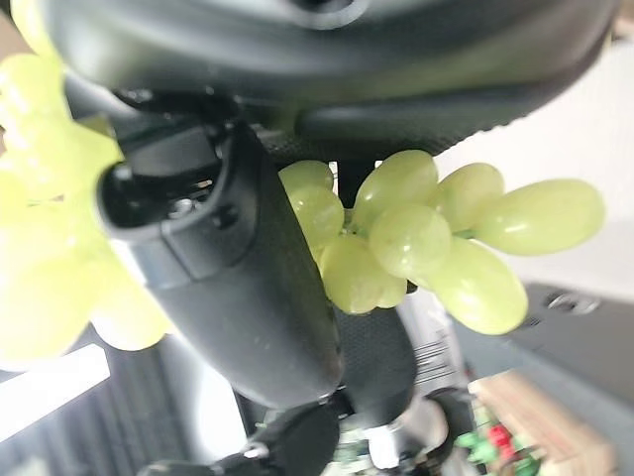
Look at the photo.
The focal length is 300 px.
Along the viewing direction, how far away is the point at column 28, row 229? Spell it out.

Eighty-eight millimetres

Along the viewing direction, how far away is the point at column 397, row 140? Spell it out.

Eighty-five millimetres

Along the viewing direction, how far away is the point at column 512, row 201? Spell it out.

Ninety-two millimetres

